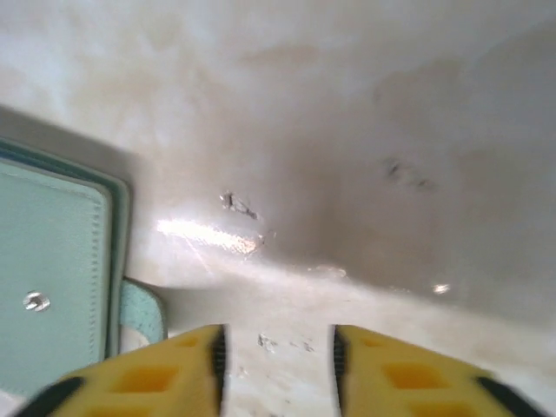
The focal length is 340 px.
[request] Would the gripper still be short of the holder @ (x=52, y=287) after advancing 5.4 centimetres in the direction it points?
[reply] no
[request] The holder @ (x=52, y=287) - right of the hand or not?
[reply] no
